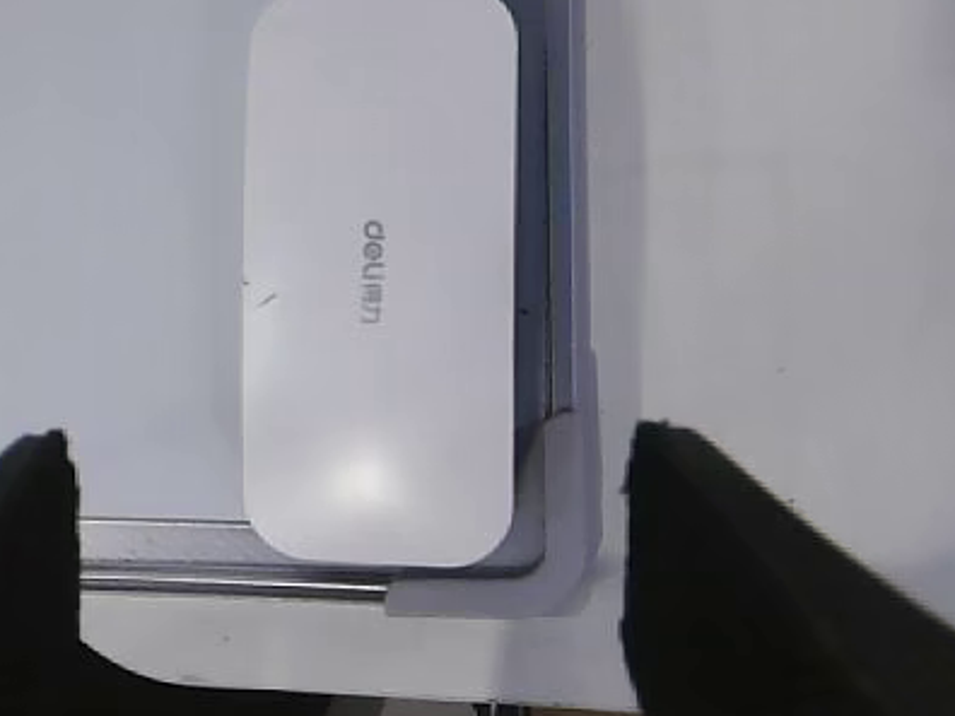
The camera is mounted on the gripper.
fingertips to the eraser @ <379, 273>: 6 inches.
